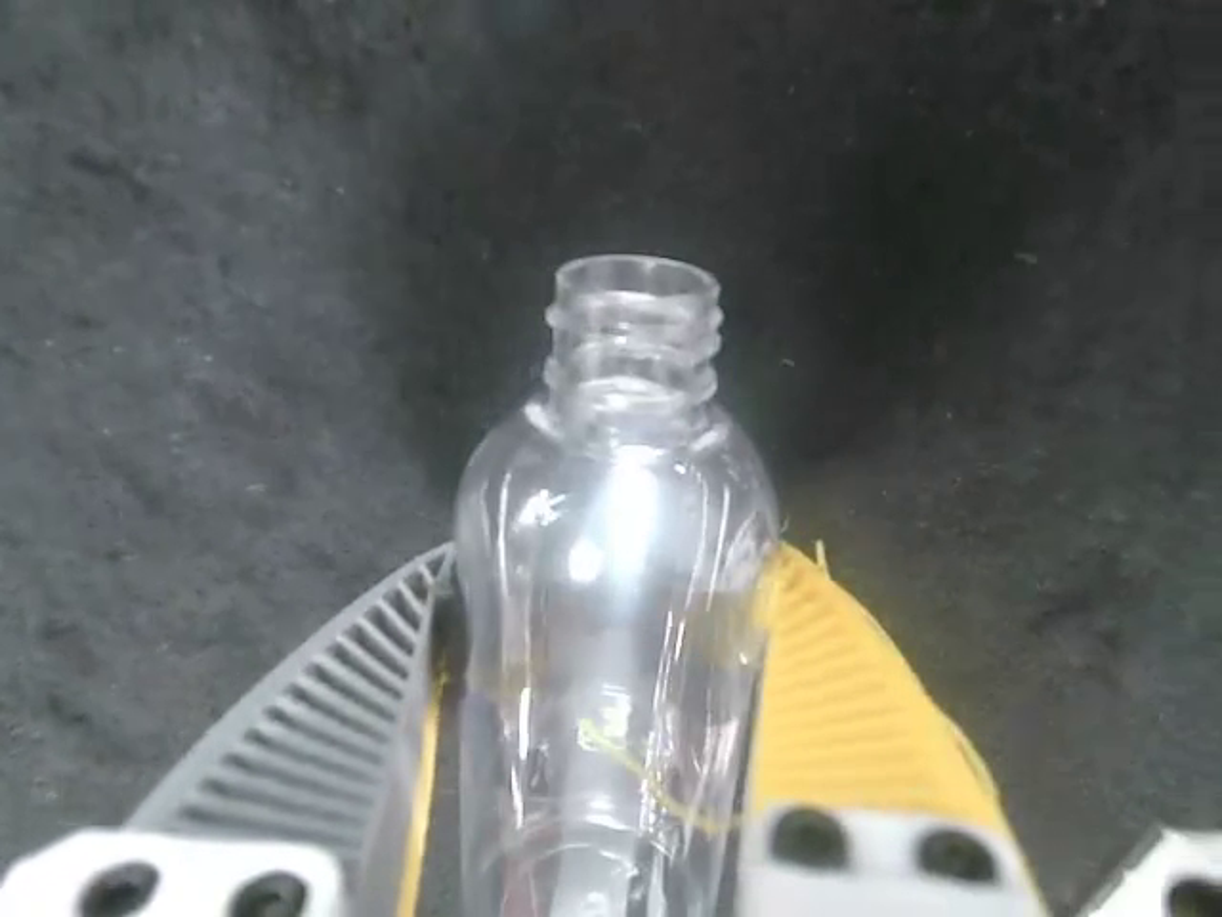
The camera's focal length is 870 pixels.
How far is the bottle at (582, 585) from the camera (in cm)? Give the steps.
Physical size ≈ 3.8 cm
Opposite edges: (461, 585), (755, 585)
Size in pixels = 755 - 461 = 294 px
Distance = focal length * physical size / size in pixels = 870 * 3.8 / 294 = 11.2 cm
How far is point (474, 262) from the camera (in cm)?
11.4
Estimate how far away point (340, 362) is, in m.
0.119
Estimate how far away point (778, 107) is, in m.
0.107
